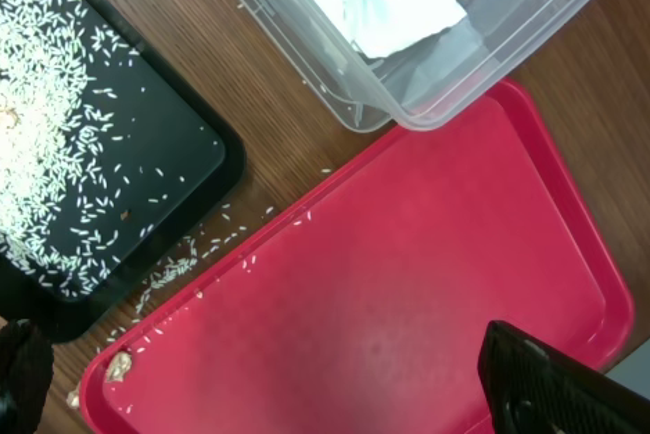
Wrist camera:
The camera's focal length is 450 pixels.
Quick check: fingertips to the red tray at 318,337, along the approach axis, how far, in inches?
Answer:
Around 8.0 inches.
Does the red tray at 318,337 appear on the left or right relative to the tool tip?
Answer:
Right.
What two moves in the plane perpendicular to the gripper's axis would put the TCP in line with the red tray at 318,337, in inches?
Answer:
1.7 inches right, 7.9 inches down.
